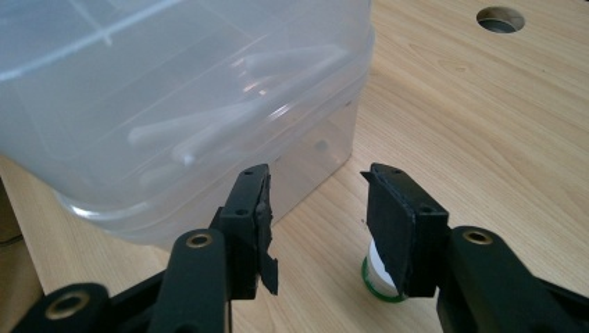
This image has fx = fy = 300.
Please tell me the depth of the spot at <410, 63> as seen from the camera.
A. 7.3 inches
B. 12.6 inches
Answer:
B. 12.6 inches
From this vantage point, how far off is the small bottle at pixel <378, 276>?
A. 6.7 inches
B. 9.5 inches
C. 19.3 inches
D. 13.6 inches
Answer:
A. 6.7 inches
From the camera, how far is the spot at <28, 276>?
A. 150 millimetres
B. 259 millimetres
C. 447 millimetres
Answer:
B. 259 millimetres
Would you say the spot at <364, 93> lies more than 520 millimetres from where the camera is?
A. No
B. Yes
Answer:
A. No
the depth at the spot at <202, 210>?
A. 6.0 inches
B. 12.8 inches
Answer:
A. 6.0 inches
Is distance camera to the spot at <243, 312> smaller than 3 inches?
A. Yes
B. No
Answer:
B. No
